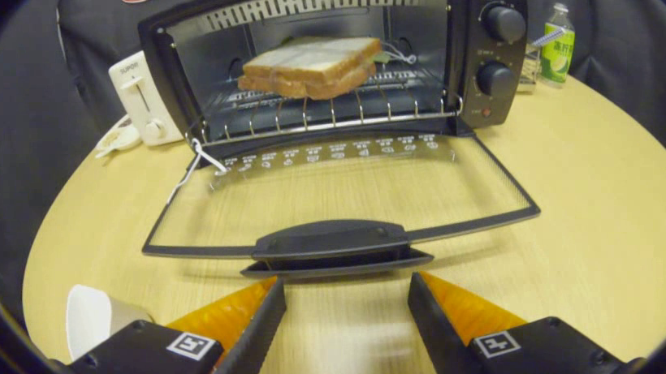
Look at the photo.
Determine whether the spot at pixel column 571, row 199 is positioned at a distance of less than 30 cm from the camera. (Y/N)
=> Y
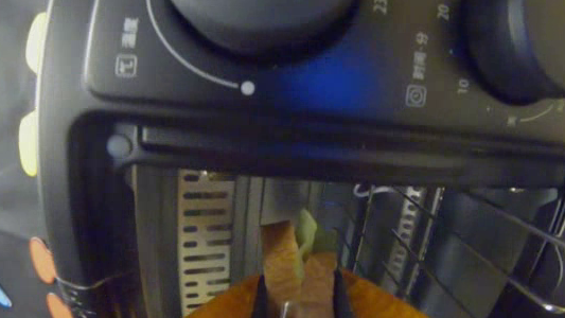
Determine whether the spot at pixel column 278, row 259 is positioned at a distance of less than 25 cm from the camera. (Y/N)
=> Y
